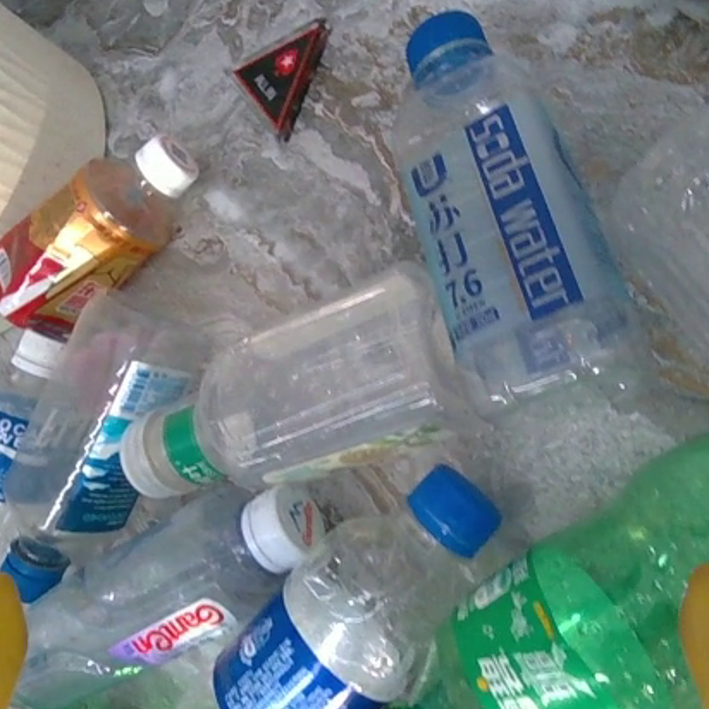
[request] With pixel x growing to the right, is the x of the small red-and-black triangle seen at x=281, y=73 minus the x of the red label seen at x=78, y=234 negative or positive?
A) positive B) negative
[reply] A
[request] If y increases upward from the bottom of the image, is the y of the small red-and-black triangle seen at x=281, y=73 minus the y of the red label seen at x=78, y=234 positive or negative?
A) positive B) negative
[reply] A
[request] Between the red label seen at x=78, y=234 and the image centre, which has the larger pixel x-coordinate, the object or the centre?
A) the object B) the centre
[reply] B
